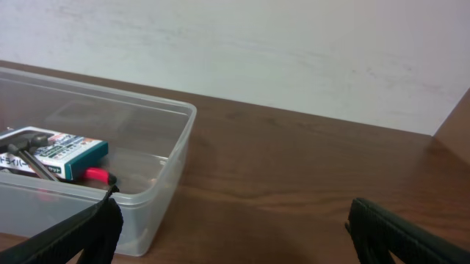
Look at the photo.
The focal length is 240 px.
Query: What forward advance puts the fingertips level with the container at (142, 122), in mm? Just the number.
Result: 252
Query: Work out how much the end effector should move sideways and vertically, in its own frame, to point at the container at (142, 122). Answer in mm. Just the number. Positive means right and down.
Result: (-134, 63)
